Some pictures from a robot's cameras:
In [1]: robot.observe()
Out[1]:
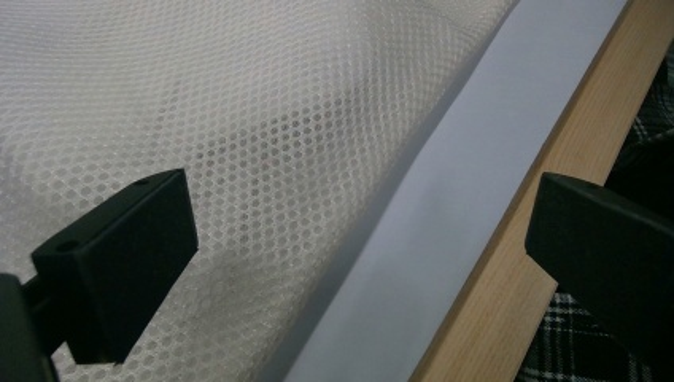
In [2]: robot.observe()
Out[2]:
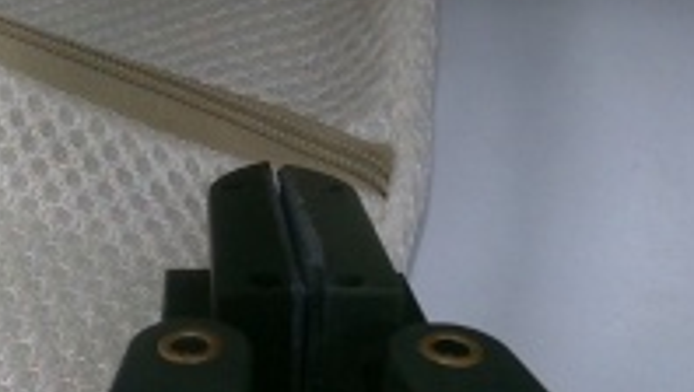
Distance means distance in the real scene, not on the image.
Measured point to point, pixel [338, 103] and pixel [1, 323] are 6.2 cm apart.
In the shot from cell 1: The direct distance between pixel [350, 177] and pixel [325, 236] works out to 2.5 cm.
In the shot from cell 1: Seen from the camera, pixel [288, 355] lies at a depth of 11.8 cm.
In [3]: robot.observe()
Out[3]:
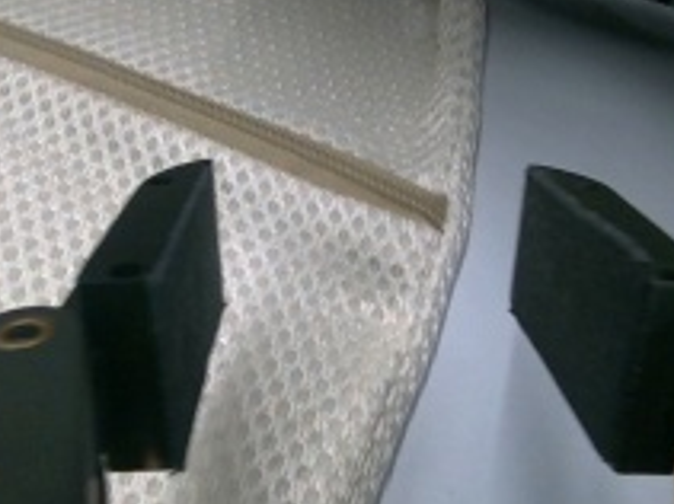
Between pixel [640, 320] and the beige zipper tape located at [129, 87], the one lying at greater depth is the beige zipper tape located at [129, 87].
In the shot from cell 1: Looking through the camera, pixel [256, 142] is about 13.7 cm away.
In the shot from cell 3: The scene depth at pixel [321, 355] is 13.0 cm.
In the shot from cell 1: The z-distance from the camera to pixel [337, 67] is 14.8 cm.
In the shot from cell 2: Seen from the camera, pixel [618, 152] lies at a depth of 13.9 cm.
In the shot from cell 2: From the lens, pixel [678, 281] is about 12.7 cm away.
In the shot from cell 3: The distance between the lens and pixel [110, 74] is 15.4 cm.
